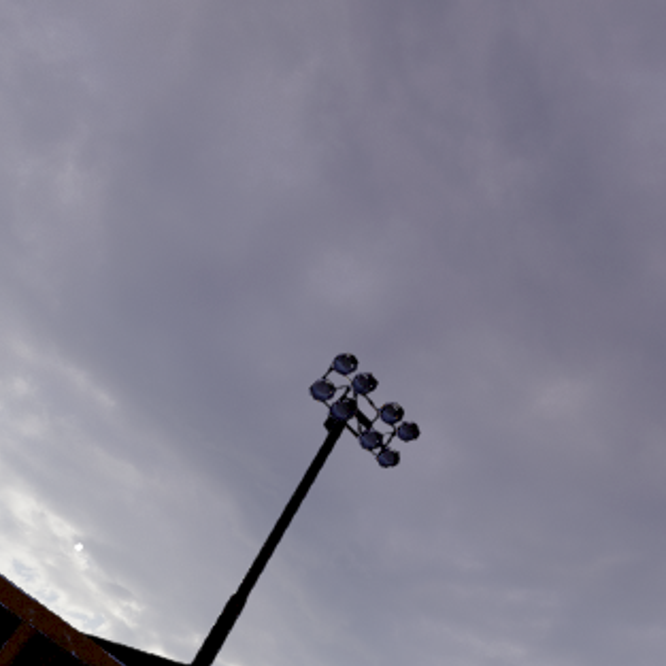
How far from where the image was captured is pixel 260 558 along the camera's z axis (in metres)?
13.7

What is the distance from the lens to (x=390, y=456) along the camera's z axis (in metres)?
16.3

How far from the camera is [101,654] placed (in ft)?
12.1

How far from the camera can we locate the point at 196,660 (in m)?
12.2
